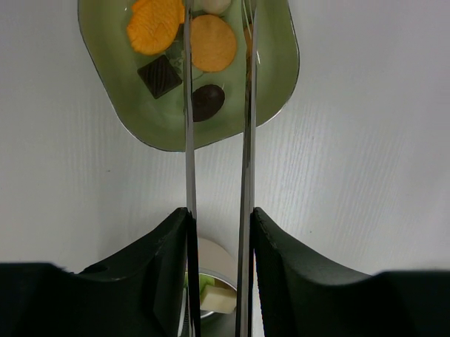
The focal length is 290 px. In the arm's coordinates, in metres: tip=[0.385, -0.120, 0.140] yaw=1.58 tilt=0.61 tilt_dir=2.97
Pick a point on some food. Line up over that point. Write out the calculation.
Food: pixel (214, 43)
Where the gripper would land: (204, 163)
Error right in the image ~ 0.009 m
Error up in the image ~ 0.100 m
Image right, in the arm's axes = (cos(yaw), sin(yaw)) = (cos(1.58), sin(1.58)) = (-0.009, 1.000)
Image up, in the arm's axes = (-sin(yaw), cos(yaw)) = (-1.000, -0.009)
Move = error right * image right + error up * image up = 0.009 * (-0.009, 1.000) + 0.100 * (-1.000, -0.009) = (-0.100, 0.008) m
Target = tip + move = (0.385, -0.120) + (-0.100, 0.008) = (0.285, -0.112) m
Distance to move = sqrt((-0.100)**2 + 0.008**2) = 0.100 m
Already lined up (within 0.02 m)? 0.100 >= 0.02, so no
